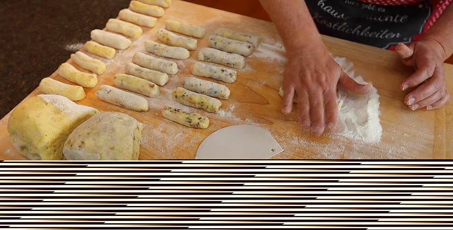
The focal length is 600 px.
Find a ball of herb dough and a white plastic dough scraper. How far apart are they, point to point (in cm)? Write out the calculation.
Ball of herb dough: pixel (105, 138), depth ≈ 100.4 cm
White plastic dough scraper: pixel (238, 143), depth ≈ 108.8 cm
Difference across the image ≈ 22.7 cm
Depth difference = 108.8 − 100.4 = 8.4 cm
Straight-line distance = √(difference across the image² + depth difference²) = √(22.7² + 8.4²) = 24.2 cm
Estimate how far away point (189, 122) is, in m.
1.117
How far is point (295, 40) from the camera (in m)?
1.188
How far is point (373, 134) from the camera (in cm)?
111.1
